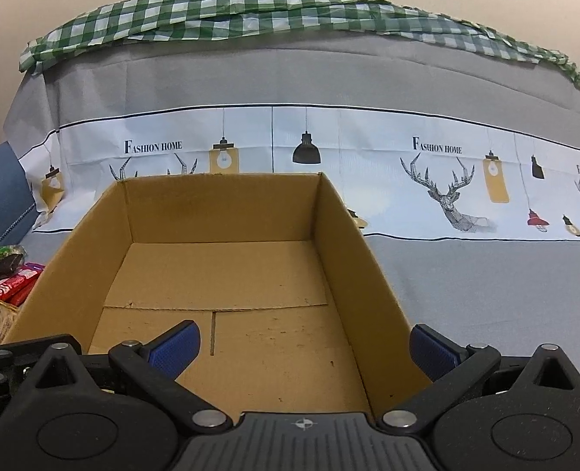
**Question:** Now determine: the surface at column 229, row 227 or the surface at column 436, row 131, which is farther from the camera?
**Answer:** surface at column 436, row 131

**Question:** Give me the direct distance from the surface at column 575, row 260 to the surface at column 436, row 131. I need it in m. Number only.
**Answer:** 0.418

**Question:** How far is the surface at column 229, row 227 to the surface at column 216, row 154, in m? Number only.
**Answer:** 0.246

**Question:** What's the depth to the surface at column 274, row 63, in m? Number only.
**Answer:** 0.587

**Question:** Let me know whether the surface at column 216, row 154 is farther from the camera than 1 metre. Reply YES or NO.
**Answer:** NO.

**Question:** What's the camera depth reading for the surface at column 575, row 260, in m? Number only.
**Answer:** 0.470

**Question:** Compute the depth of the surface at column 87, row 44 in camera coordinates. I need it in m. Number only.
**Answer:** 0.490

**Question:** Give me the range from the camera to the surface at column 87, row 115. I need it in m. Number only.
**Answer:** 0.555

